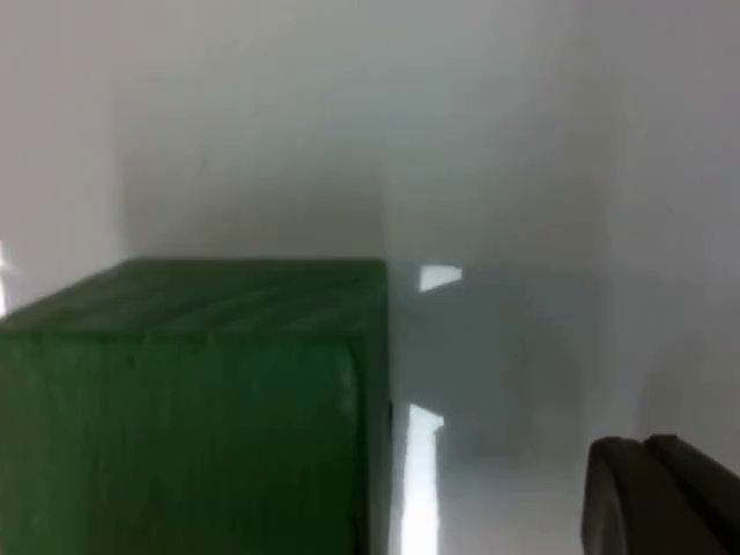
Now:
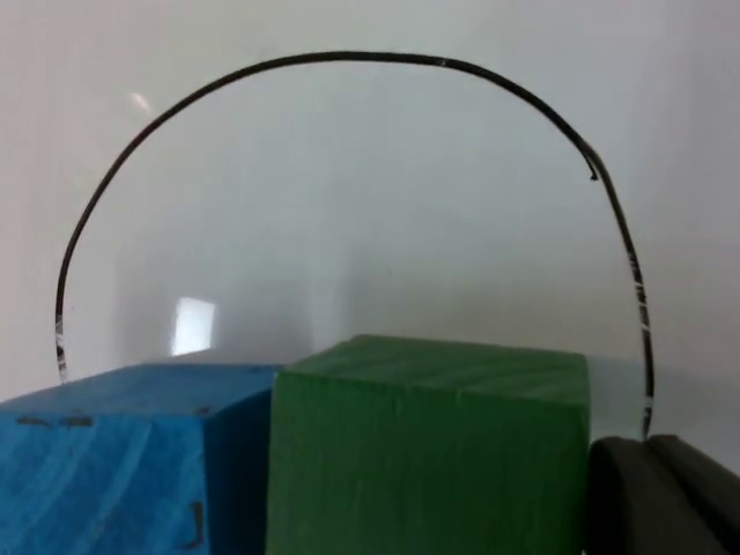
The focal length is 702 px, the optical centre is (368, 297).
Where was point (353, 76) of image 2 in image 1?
out of view
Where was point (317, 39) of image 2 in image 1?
out of view
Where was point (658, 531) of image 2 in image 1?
on the gripper
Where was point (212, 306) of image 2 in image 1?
out of view
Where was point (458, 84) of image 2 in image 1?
out of view
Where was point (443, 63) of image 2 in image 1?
out of view
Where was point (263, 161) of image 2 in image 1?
out of view
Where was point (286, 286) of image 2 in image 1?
out of view
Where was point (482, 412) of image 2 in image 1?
moved
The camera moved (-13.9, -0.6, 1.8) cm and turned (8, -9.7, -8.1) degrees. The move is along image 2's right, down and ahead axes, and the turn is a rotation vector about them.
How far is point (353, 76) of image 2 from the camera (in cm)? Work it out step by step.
Match in image 1: out of view, so can't triangulate
Estimated depth ≈ 16.6 cm
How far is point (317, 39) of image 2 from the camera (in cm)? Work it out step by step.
Match in image 1: out of view, so can't triangulate
Estimated depth ≈ 16.8 cm
